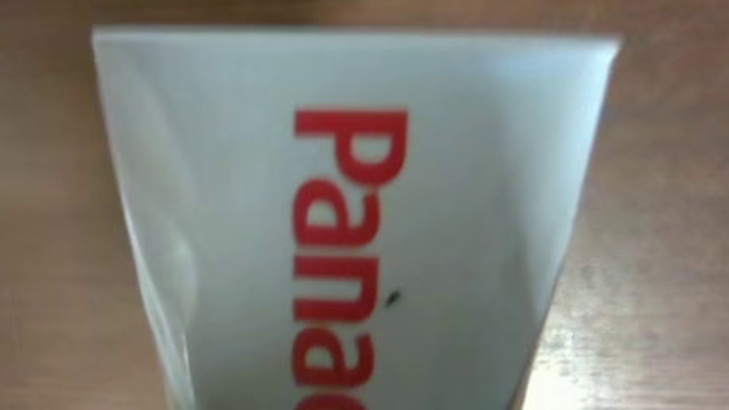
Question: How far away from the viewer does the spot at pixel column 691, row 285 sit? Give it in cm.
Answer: 15.1 cm

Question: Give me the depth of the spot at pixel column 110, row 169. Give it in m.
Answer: 0.138 m

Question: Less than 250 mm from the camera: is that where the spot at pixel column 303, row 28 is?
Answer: Yes

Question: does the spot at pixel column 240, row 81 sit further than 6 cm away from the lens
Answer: No

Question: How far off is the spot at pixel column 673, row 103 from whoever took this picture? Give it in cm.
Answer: 13.6 cm

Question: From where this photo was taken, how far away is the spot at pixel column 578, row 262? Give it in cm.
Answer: 14.9 cm

